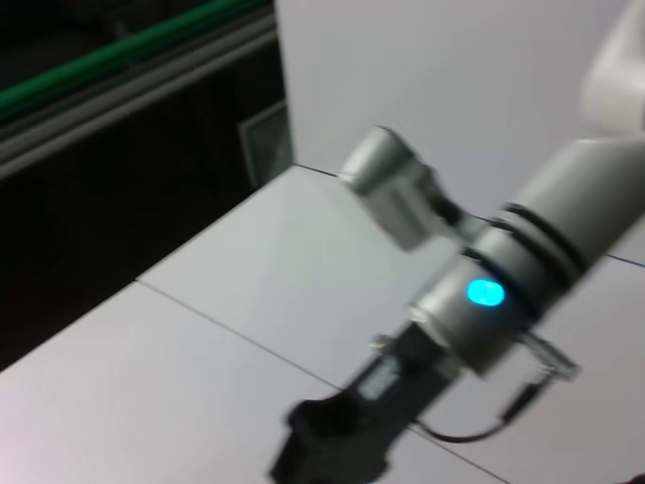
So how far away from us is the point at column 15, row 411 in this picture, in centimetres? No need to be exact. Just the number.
75
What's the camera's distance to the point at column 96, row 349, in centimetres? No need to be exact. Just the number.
82
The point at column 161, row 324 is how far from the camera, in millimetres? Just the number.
840
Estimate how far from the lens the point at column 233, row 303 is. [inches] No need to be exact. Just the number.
34
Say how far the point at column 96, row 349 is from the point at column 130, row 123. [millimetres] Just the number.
1469
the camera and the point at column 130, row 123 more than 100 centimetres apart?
yep
